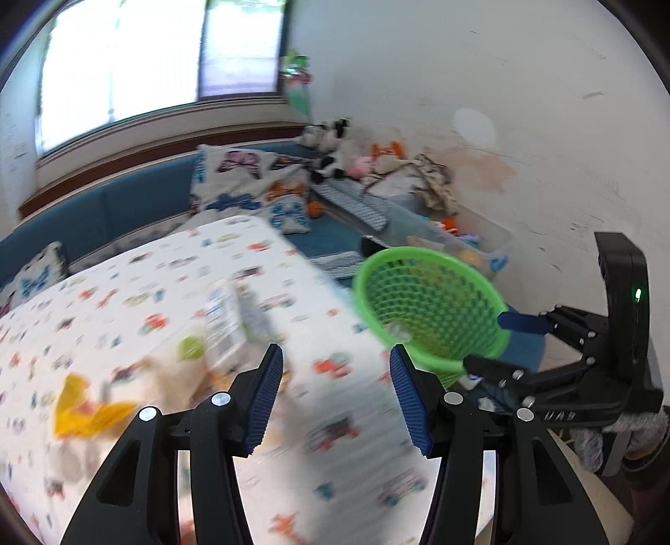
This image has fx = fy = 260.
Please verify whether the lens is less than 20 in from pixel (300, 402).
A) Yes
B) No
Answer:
A) Yes
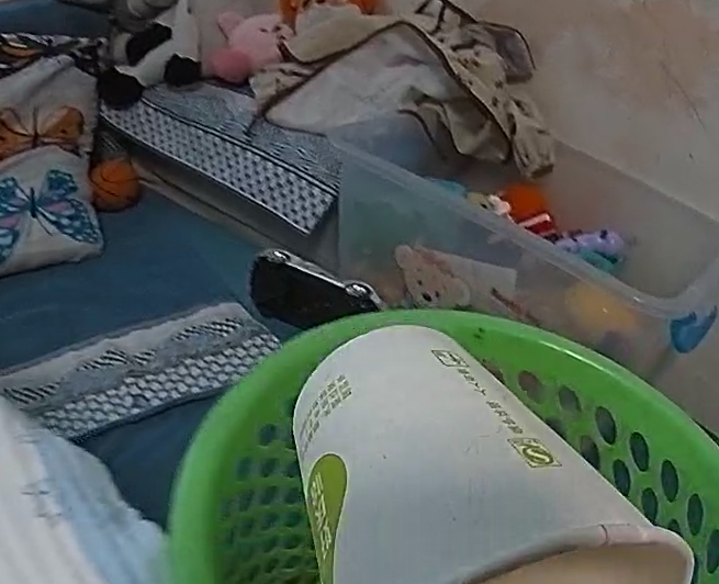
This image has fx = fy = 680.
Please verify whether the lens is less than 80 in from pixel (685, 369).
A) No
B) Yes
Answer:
B) Yes
